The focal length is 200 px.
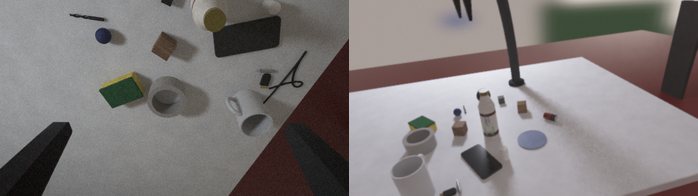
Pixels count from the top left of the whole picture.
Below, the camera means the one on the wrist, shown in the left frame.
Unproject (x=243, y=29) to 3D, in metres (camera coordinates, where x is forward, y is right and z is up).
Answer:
(0.447, 0.153, 0.152)

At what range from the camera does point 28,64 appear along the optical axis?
0.52 metres

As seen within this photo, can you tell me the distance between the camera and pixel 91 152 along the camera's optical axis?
696 millimetres

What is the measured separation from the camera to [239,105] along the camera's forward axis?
1.665 feet

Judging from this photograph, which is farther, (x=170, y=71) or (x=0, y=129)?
(x=0, y=129)

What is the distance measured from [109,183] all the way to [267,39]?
2.436ft

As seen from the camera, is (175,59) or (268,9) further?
(175,59)

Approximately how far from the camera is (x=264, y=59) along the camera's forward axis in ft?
1.62

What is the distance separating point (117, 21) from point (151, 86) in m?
0.18

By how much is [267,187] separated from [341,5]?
2.06 meters

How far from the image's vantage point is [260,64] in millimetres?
501

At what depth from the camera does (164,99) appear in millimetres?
566

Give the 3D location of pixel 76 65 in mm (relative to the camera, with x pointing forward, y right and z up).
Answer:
(515, -248, 84)

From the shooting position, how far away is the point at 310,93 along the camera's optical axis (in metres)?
1.43

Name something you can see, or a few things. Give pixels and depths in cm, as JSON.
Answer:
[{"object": "ball", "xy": [103, 35], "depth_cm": 43.8}, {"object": "phone", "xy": [247, 36], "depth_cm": 45.6}, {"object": "bottle", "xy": [211, 16], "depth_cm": 27.3}, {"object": "sponge", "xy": [123, 90], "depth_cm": 51.1}, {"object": "cylinder", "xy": [271, 6], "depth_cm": 39.1}, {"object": "cube", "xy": [164, 46], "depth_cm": 44.1}]

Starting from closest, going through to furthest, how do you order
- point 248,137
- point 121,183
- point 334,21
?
point 334,21 → point 248,137 → point 121,183

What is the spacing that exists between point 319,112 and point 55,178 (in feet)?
5.67

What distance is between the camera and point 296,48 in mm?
477
